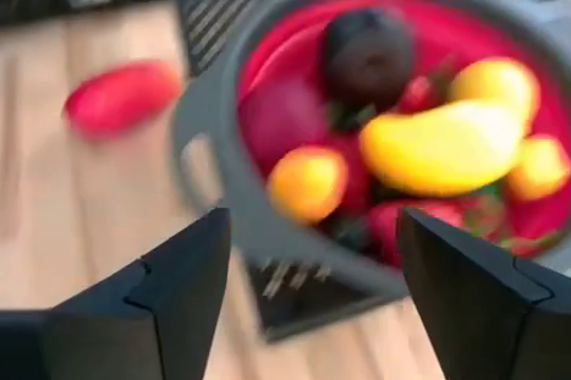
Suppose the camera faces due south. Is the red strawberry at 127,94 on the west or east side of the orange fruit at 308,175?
east

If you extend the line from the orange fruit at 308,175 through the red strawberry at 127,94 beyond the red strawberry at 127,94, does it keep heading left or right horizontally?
left

